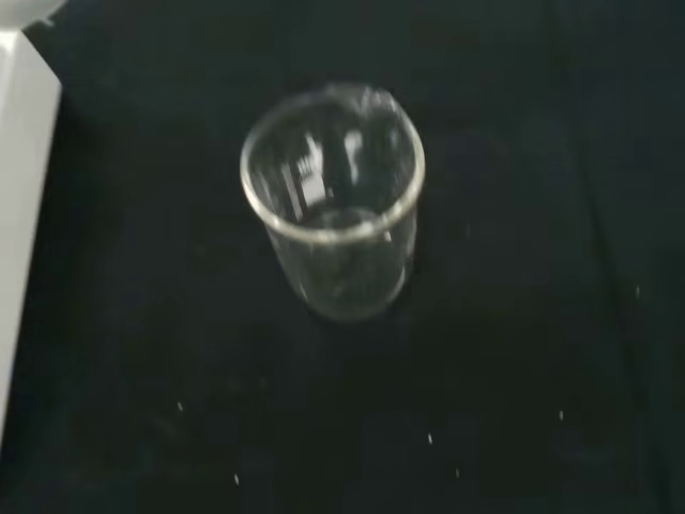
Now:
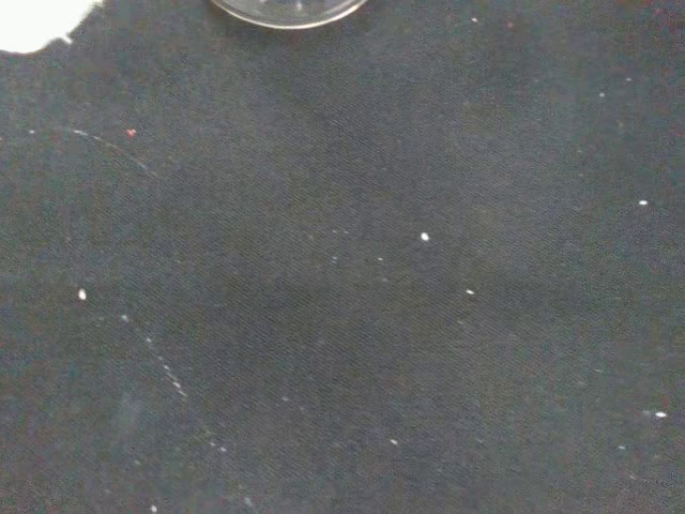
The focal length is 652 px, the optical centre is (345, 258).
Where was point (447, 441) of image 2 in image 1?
out of view
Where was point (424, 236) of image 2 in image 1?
[429, 440]
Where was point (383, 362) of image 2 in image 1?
out of view
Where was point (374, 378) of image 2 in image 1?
out of view
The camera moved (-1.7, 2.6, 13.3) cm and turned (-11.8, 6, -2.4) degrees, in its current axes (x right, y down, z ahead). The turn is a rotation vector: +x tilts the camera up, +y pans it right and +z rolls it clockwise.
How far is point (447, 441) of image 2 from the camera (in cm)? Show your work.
Same point in image 1: out of view, so can't triangulate
Depth ≈ 16.1 cm
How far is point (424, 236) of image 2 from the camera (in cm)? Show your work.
Same point in image 1: (429, 440)
Lens distortion: small
Corrected for the turn = (429, 440) rotated by (11.8, -6, 2.4) degrees = (354, 302)
Disparity in x = 354 - 424 = -70 px
Pixels from centre = 354 - 345 = 9 px
Depth = (focal length * move right - pixels from centre * move ahead) / disparity = (652 * (-1.7) - 9 * 13.3) / (-70) = (-1108.4 - 119.7) / (-70) = -1228.1 / (-70) = 17.5 cm
